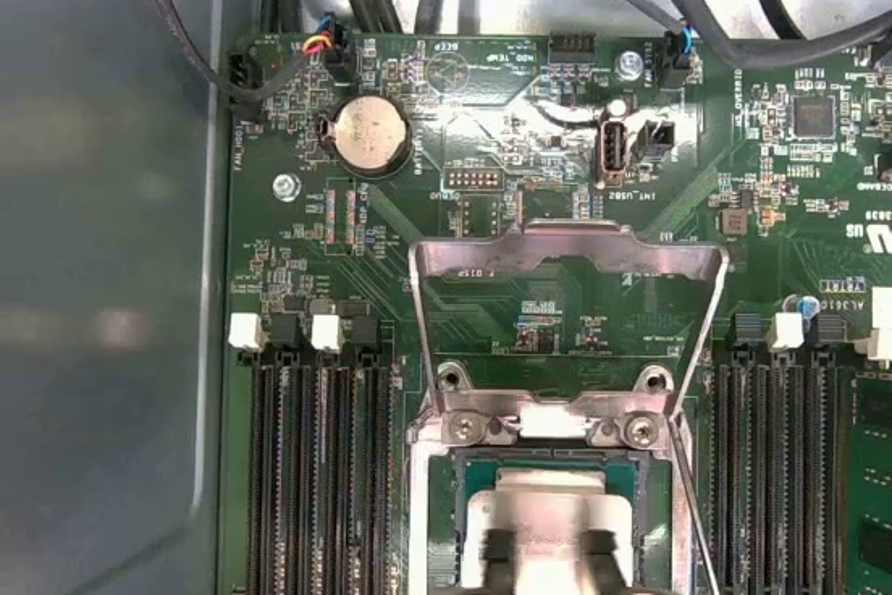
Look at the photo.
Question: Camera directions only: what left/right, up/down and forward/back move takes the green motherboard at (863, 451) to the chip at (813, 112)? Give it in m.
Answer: 0.005 meters left, 0.091 meters up and 0.016 meters forward

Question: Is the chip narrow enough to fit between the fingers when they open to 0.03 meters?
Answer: Yes

